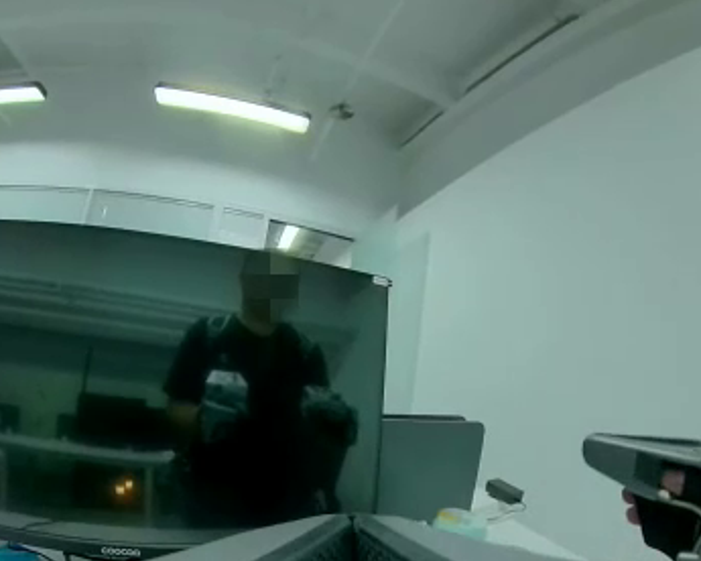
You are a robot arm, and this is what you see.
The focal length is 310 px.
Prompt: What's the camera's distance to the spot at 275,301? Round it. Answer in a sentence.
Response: The depth is 0.4 m.

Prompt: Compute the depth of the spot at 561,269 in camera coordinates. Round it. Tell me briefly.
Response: Roughly 1.5 m.

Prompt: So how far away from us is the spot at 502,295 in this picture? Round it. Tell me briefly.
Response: Approximately 1.8 m.

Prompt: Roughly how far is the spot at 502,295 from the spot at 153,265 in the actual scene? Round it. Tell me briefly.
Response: Roughly 1.9 m.

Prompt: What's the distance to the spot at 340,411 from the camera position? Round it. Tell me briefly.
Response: 0.4 m.

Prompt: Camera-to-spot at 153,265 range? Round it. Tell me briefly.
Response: Looks like 0.3 m.

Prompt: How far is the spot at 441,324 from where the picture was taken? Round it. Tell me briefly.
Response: Estimated at 2.3 m.

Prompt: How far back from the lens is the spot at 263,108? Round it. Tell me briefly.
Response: Approximately 2.5 m.

